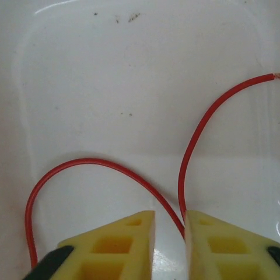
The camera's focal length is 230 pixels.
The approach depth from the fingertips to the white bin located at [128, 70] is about 0.05 m.
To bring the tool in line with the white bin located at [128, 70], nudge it left.
